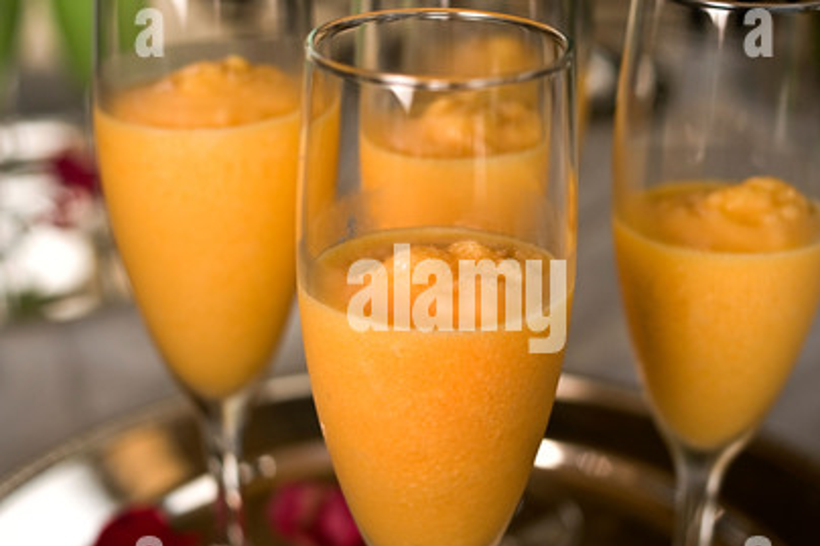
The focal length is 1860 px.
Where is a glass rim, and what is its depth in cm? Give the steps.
Position in the image: (435, 80)
Endpoints: (305, 47), (573, 51)
Span in the image = sqrt((573 - 305)**2 + (51 - 47)**2) = 268 px
Physical span ~ 5.5 cm
Depth = focal length * physical span / span in the image = 1860 * 5.5 / 268 = 38.2 cm
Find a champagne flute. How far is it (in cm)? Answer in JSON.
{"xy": [437, 277], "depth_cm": 36.4}
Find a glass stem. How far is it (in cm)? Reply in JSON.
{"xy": [228, 490], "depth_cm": 48.4}
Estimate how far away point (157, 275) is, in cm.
44.2
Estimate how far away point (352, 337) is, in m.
0.371
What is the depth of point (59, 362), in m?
0.565
